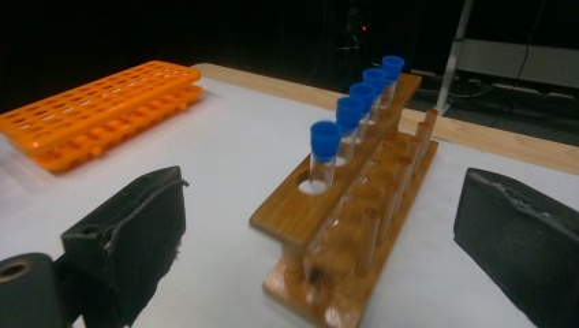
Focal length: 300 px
For someone behind the camera facing the same way, is the orange rack at 64,127 on their right-hand side?
A) no B) yes
A
Turn this picture through a full turn: is the orange rack at 64,127 then on the left or right of it?
A) left B) right
A
